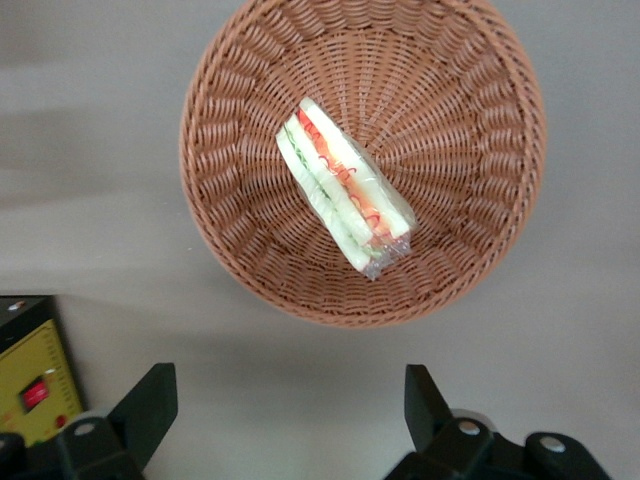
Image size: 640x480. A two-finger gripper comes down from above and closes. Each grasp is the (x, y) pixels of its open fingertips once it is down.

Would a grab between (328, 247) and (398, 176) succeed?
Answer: Yes

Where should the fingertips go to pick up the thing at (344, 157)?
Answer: [[319, 243], [397, 167]]

